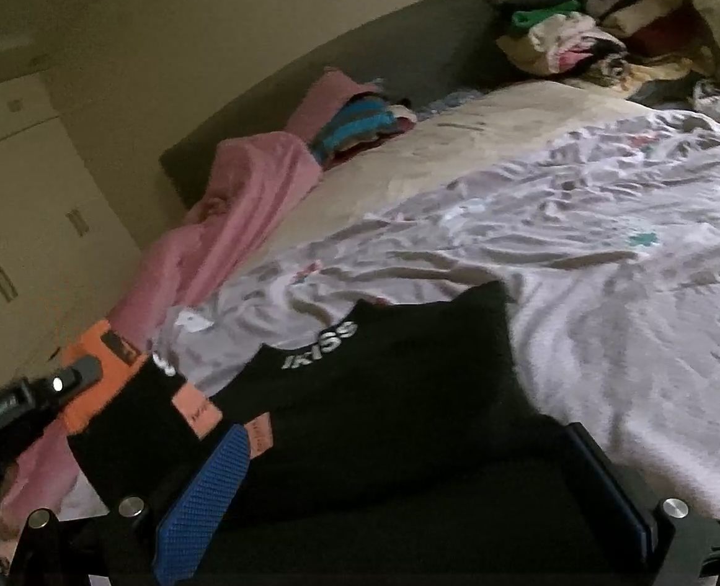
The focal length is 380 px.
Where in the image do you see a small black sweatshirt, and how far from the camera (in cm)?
(394, 385), 29.8 cm

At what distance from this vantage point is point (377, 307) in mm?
396

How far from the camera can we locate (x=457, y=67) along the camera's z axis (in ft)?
5.355

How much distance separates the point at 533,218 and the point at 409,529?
370 millimetres

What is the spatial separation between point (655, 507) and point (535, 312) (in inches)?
10.03

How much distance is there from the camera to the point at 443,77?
5.480 feet

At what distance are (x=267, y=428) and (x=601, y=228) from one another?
39.1 cm

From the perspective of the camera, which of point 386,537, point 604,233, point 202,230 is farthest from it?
point 202,230

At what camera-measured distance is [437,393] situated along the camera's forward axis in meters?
0.266

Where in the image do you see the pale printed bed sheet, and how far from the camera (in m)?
(686, 261), 0.229 m

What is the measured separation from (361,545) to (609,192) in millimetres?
451

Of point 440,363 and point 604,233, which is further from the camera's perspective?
point 604,233

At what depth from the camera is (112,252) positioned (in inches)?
95.18

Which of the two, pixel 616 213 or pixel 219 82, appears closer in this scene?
pixel 616 213

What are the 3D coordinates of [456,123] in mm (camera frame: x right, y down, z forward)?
(317, -591, 1190)

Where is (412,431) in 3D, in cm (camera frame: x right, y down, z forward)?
(3.5, 9.6, 25.2)

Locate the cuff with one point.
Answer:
(103, 360)

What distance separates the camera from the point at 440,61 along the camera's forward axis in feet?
5.365

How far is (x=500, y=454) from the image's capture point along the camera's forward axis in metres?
0.202

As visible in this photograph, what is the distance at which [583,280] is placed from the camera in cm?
29.1
